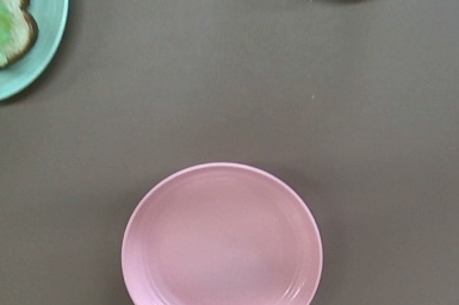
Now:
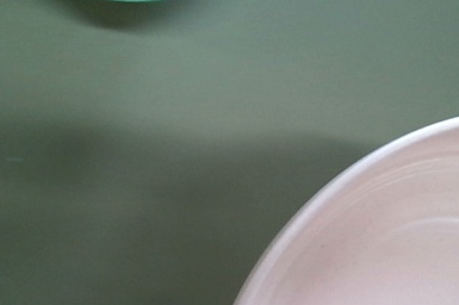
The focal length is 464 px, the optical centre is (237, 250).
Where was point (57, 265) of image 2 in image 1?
[340, 155]
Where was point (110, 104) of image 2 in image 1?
[360, 44]
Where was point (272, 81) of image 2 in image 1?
out of view
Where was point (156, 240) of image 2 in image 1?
[399, 126]
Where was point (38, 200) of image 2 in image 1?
[326, 115]
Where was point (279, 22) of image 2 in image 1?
out of view
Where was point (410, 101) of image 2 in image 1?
out of view
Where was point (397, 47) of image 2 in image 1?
out of view
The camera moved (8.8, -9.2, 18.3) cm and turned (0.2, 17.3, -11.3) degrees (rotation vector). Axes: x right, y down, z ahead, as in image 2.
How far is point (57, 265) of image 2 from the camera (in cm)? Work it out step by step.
Same point in image 1: (340, 155)
Lens distortion: small
Without the rotation = (340, 155) rotated by (-0.2, -17.3, 11.3) degrees = (215, 167)
Disparity in x = 215 - 57 = 158 px
Pixels from centre = 215 - 237 = -22 px
Depth = (focal length * move right - pixels from centre * move ahead) / disparity = (464 * 8.8 - (-22) * 18.3) / 158 = (4083.2 - (-402.6)) / 158 = 4485.8 / 158 = 28.4 cm
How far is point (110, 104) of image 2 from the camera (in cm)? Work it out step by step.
Same point in image 1: (360, 44)
Lens distortion: small
Without the rotation = (360, 44) rotated by (-0.2, -17.3, 11.3) degrees = (254, 68)
Disparity in x = 254 - 110 = 144 px
Pixels from centre = 254 - 237 = 17 px
Depth = (focal length * move right - pixels from centre * move ahead) / disparity = (464 * 8.8 - 17 * 18.3) / 144 = (4083.2 - 311.1) / 144 = 3772.1 / 144 = 26.2 cm
